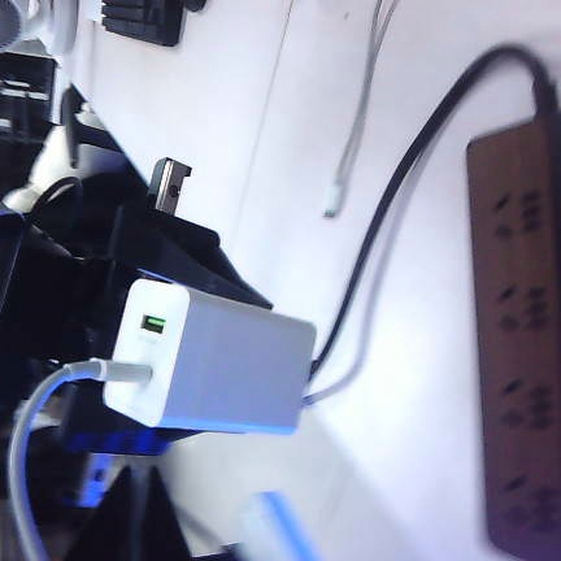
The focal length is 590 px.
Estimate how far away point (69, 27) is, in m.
1.492
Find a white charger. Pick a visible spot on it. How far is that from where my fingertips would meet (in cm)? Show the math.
Where the fingertips would meet: pixel (139, 477), depth ≈ 9.6 cm
White charger: pixel (229, 360), depth ≈ 20.3 cm
Forward = object depth - fingertip depth = 20.3 - 9.6 = 10.7 cm
Right of the fingertips ≈ 2.1 cm
Down from the fingertips ≈ 0.2 cm
Distance = √(forward² + right² + down²) = √(10.7² + 2.1² + 0.2²) = 10.9 cm
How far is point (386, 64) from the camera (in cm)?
41.0
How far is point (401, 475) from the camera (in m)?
0.378
